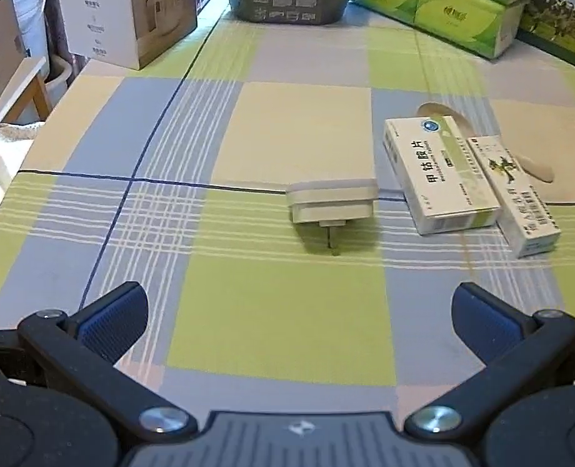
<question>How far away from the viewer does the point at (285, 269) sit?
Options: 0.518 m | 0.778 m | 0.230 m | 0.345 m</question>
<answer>0.345 m</answer>
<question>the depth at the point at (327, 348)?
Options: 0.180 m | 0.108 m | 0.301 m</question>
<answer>0.301 m</answer>
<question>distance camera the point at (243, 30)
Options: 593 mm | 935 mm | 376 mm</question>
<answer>593 mm</answer>
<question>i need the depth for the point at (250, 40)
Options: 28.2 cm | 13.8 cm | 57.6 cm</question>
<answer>57.6 cm</answer>
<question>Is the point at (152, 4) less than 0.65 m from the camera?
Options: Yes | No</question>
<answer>Yes</answer>
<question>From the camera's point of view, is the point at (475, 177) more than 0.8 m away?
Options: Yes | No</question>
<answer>No</answer>
